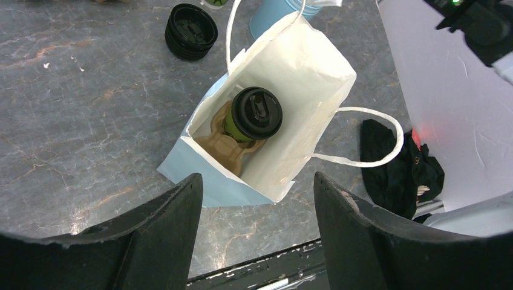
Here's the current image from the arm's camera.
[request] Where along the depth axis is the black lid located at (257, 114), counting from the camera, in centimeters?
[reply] 41.5 centimeters
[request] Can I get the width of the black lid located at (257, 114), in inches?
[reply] 3.4 inches
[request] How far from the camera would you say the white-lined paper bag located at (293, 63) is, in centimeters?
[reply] 38.4 centimeters
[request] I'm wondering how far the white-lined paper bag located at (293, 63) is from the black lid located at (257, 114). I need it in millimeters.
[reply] 94 millimeters
